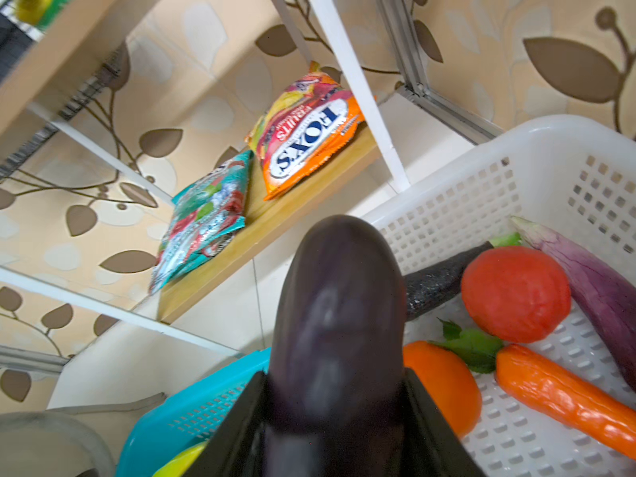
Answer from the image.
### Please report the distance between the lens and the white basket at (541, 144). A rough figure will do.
21 centimeters

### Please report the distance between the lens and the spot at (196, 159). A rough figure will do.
57 centimeters

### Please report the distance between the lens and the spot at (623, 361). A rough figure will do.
17 centimeters

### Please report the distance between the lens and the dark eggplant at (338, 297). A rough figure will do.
7 centimeters

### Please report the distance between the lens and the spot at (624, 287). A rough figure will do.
18 centimeters

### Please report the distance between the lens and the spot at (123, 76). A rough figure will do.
45 centimeters

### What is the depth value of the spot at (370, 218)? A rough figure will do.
26 centimeters

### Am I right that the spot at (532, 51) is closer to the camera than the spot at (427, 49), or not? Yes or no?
yes

